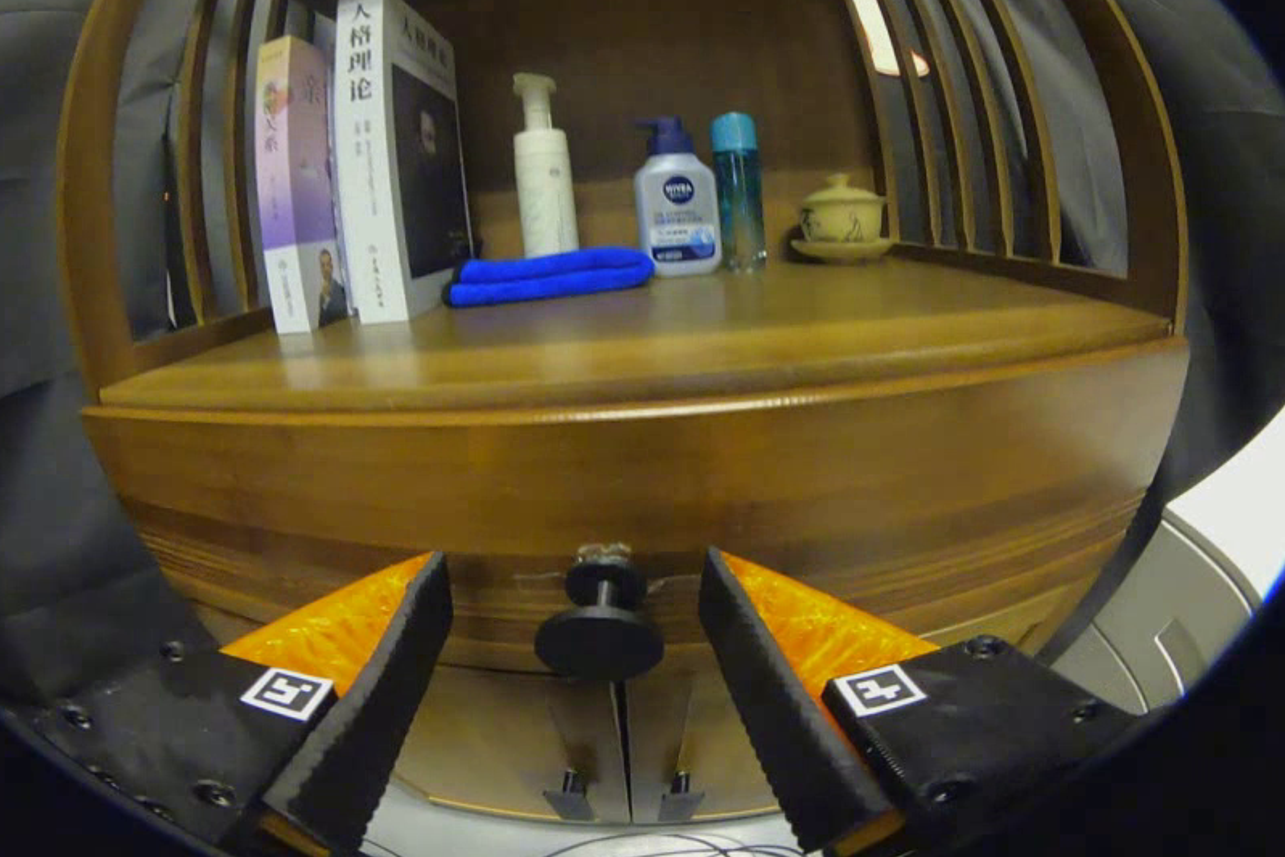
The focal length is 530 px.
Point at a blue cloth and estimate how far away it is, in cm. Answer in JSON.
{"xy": [589, 270], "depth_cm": 33.5}
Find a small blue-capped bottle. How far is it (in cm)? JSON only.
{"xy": [738, 182], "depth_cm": 37.4}
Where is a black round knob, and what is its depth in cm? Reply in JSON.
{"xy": [595, 643], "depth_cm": 11.7}
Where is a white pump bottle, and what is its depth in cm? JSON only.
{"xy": [539, 142], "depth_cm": 36.7}
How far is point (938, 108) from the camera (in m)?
0.292
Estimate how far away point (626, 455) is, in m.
0.150
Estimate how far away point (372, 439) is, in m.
0.158
